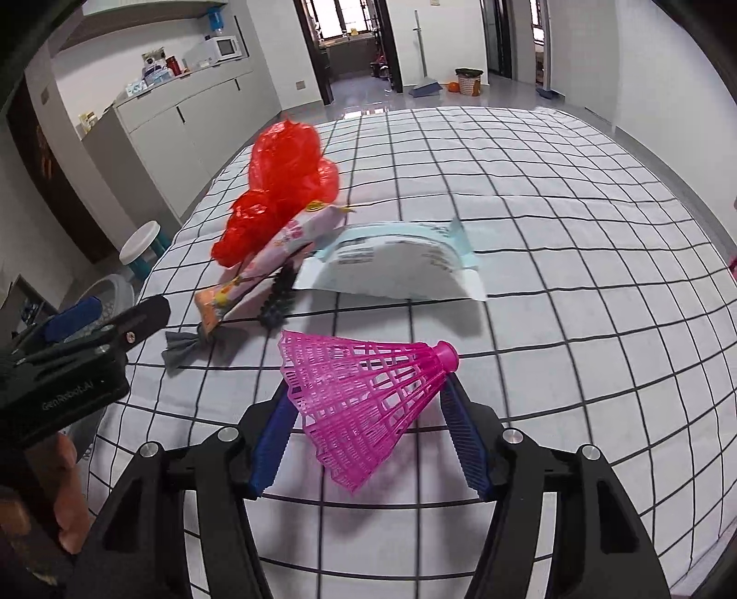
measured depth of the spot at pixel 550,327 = 147 mm.
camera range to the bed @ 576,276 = 163 mm.
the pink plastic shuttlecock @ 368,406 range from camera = 99 mm.
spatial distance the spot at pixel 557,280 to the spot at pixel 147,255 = 1648 mm.
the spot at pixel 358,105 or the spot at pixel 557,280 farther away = The spot at pixel 358,105.
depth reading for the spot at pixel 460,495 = 108 mm.
